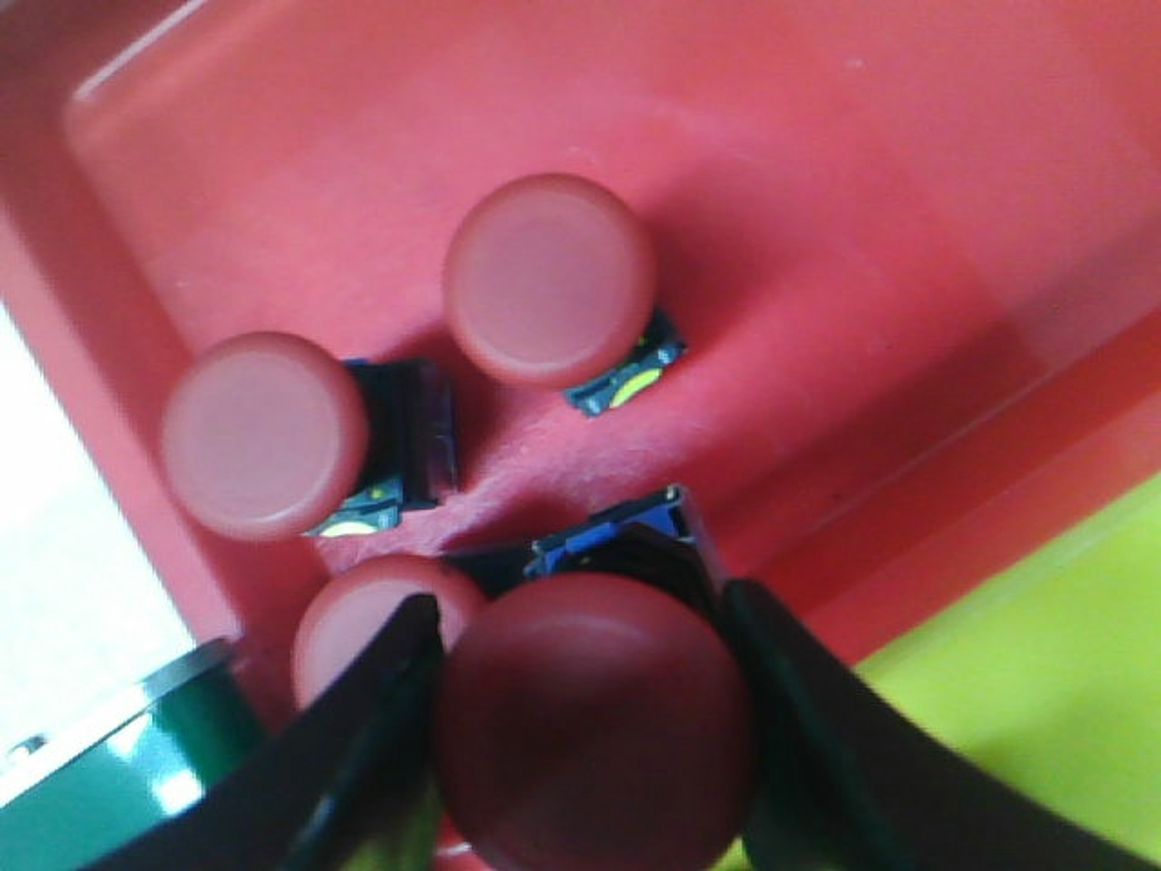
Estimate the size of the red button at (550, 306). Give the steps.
True size ≈ 3.7 cm
Edge pixels: (550, 175), (550, 387)
Size in pixels = 387 - 175 = 212 px
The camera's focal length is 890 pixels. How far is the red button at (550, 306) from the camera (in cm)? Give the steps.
Depth = focal length · true size / size in pixels = 890 · 3.7 / 212 = 15.5 cm
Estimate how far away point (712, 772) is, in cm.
8.8
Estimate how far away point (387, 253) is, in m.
0.241
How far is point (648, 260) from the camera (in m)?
0.156
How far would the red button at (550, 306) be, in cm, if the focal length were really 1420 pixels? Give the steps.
Depth = focal length · true size / size in pixels = 1420 · 3.7 / 212 = 24.8 cm
